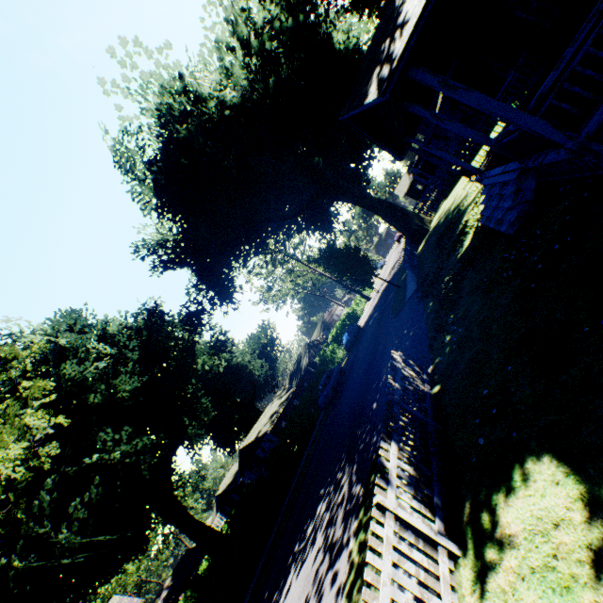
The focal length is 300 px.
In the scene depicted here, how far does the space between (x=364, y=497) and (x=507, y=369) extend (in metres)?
5.16

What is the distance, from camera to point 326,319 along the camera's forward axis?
68.9 meters

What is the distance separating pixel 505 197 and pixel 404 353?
6482mm

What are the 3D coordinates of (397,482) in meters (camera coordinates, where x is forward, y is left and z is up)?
(4.84, -1.54, -2.91)

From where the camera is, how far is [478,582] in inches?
145

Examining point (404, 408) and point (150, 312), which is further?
point (150, 312)

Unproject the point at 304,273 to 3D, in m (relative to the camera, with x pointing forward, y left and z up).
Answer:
(57.16, -0.63, 5.27)

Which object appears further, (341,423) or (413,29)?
(341,423)

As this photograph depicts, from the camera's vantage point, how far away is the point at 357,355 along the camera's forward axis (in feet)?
88.7

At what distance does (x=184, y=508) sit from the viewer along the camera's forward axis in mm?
26891

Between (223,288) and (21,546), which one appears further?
(223,288)

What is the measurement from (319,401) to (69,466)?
17501 millimetres

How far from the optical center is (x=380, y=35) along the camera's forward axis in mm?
8531

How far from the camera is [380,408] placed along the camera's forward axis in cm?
1139

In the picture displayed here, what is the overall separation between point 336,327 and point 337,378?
29.6 metres

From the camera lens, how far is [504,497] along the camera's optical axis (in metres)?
4.00

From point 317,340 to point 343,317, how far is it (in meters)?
6.20

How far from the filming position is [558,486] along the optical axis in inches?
134

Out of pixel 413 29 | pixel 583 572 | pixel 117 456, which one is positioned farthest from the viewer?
pixel 117 456

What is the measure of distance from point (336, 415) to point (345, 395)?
169 cm

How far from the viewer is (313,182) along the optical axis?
27.5 m

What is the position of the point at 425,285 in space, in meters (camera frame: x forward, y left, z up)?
(16.33, -6.71, 0.89)

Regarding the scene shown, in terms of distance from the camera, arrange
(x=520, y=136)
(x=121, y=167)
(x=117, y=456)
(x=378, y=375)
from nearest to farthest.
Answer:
(x=520, y=136), (x=378, y=375), (x=117, y=456), (x=121, y=167)
